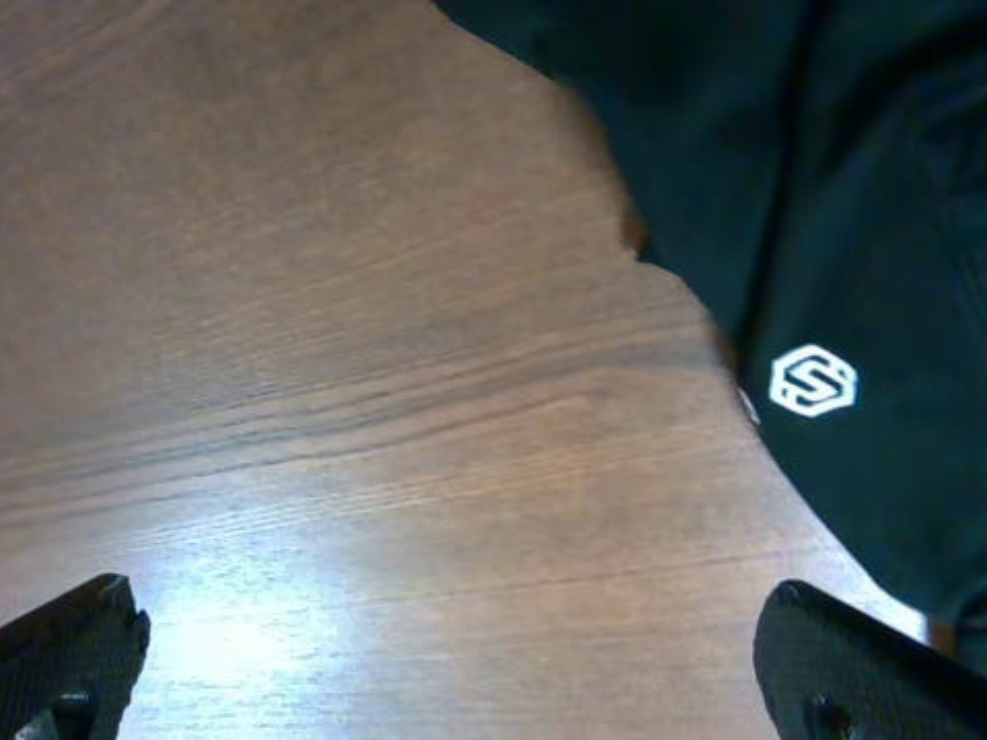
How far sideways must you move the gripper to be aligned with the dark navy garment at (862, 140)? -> Right: 4.0 in
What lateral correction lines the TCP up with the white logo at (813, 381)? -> Right: 4.2 in
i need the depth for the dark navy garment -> Approximately 6.5 in
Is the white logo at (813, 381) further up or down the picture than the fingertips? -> Up
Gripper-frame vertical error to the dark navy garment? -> Up: 2.1 in
